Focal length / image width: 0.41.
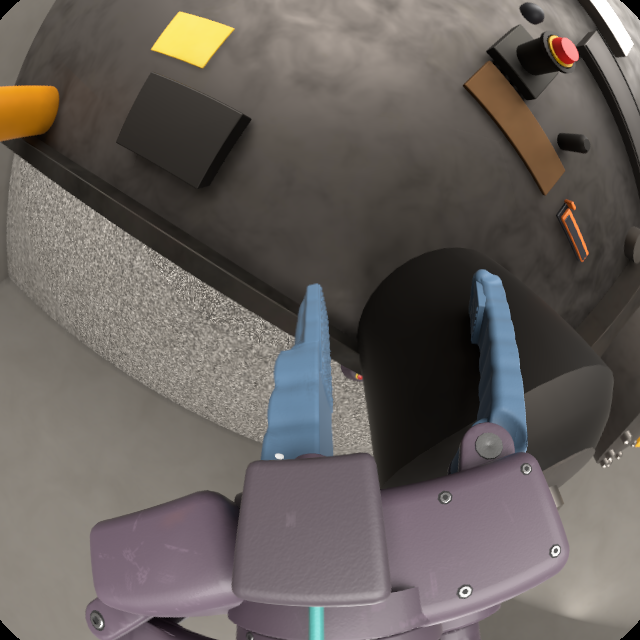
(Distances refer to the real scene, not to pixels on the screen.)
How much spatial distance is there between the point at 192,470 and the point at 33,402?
1.221 metres

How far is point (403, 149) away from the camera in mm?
233

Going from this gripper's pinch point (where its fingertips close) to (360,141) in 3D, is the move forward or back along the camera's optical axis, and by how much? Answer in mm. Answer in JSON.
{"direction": "forward", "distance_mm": 27}

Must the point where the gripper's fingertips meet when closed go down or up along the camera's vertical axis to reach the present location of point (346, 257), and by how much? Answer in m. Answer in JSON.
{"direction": "up", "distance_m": 0.061}

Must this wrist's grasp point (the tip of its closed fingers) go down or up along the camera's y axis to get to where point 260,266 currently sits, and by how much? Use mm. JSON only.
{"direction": "up", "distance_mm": 52}

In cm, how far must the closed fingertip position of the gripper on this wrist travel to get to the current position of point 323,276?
12.3

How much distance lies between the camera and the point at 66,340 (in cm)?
134.7

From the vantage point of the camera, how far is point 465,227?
277 mm

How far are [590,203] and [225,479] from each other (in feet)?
7.172

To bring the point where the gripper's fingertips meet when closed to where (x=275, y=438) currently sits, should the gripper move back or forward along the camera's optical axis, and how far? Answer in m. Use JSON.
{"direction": "back", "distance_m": 0.112}

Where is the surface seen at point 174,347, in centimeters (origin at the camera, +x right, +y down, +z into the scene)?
(-88.4, 16.7, 143.5)

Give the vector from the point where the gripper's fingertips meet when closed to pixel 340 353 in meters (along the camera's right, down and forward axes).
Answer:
(0.023, 0.057, 0.145)

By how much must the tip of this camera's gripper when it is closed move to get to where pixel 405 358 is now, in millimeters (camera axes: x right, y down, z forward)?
(68, 45, 10)

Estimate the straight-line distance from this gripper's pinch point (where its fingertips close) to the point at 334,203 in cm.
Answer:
13.3

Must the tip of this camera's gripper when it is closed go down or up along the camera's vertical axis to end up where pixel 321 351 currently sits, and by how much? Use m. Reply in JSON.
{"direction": "down", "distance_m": 0.029}

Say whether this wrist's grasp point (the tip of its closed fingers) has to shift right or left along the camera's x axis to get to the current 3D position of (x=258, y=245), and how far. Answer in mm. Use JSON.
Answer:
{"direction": "left", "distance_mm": 76}

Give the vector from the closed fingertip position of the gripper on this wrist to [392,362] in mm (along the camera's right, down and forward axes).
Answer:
(60, 51, 24)

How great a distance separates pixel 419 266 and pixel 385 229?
0.188 feet

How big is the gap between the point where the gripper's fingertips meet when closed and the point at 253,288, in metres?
0.125

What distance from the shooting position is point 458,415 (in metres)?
0.141
